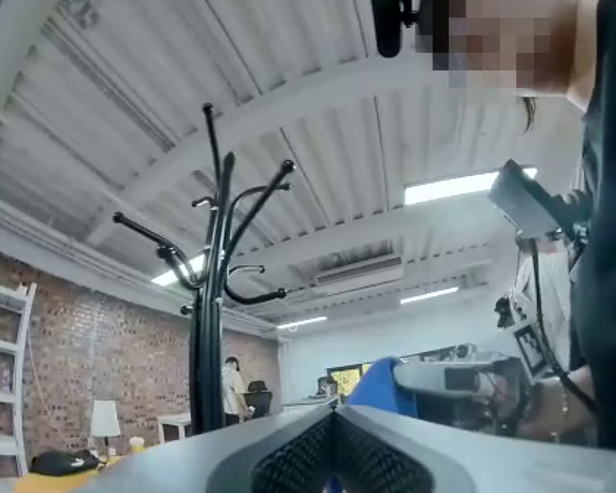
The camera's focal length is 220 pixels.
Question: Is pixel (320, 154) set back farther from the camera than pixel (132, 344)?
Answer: no

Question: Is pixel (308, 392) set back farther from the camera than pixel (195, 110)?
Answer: yes

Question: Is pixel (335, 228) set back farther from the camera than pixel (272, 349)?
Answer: no

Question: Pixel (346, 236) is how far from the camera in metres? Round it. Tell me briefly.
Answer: From the lens, pixel (346, 236) is about 2.8 m away.

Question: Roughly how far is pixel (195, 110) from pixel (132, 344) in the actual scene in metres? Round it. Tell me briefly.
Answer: Taking depth into account, pixel (195, 110) and pixel (132, 344) are 3.0 m apart.

